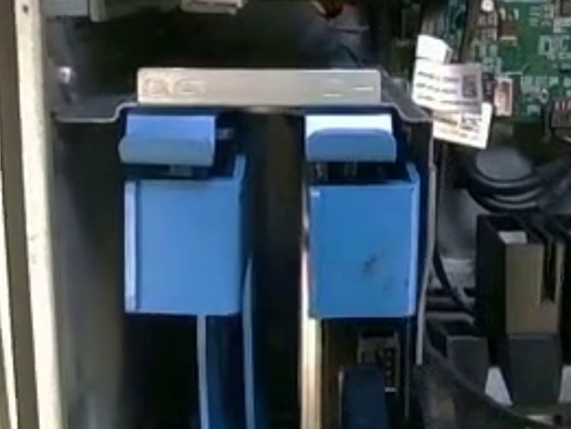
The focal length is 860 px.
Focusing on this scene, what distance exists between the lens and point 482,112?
9.31 inches

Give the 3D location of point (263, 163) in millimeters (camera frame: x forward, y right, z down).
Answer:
(182, -4, -11)

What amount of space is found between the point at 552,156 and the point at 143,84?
188 mm

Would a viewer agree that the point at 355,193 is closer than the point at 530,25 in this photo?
Yes

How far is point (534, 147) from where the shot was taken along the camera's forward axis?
30.4 centimetres

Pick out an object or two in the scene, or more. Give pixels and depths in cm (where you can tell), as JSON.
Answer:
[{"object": "white-tagged lead", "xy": [451, 90], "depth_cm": 23.2}, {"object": "loose cables", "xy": [508, 176]}, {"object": "disk", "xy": [364, 241], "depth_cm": 16.4}]

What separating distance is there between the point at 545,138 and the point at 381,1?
0.105 m

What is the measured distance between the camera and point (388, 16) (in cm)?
24.5

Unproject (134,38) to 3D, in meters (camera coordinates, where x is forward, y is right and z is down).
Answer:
(0.191, -0.033, -0.039)

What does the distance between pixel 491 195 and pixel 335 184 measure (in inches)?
5.72

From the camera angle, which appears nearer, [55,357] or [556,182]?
[55,357]

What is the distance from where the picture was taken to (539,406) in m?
0.234

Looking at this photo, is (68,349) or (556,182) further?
(556,182)

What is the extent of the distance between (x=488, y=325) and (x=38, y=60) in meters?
0.154

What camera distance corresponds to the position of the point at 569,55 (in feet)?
0.954

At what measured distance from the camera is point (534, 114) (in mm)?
296

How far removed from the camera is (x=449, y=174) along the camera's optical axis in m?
0.304

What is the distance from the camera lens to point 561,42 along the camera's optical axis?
0.289m
